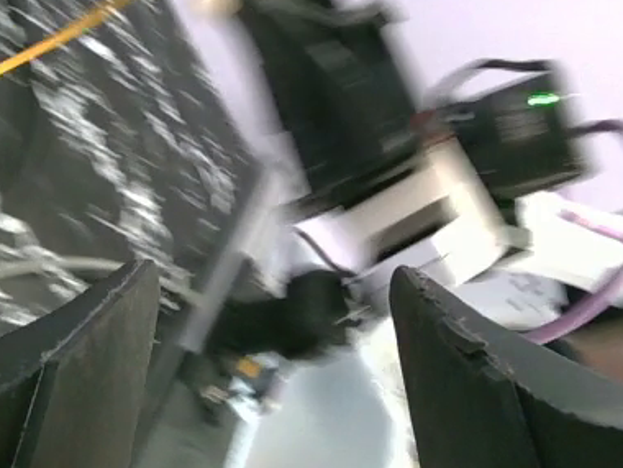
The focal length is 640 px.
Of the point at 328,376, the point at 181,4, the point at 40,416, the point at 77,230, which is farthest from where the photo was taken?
the point at 328,376

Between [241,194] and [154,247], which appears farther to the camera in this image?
[241,194]

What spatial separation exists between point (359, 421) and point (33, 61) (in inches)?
27.05

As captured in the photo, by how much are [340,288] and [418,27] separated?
0.35 meters

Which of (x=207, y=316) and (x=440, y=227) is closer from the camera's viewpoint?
(x=440, y=227)

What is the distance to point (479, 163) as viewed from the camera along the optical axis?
0.34 meters

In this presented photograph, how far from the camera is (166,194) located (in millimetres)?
648

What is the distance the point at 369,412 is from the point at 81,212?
2.057ft

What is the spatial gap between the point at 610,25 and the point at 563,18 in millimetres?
53

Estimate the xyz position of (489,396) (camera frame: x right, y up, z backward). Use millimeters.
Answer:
(22, -20, -83)

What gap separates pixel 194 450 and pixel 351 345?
0.579 ft

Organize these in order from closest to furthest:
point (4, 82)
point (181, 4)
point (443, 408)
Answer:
1. point (443, 408)
2. point (4, 82)
3. point (181, 4)

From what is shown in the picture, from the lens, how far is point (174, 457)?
1.868 feet

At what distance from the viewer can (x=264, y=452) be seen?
0.71m

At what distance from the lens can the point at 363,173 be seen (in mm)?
272

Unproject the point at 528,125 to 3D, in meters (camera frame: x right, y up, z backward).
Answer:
(0.111, 0.056, -0.330)

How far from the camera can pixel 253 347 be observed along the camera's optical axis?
674mm

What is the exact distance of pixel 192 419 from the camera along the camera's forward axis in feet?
1.99

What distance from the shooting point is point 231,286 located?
717mm

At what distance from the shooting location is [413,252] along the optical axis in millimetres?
278

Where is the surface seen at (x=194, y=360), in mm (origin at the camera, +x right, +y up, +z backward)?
(-114, -121, -622)

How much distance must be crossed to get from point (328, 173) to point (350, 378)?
2.406 ft

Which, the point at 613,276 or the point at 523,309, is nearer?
the point at 613,276
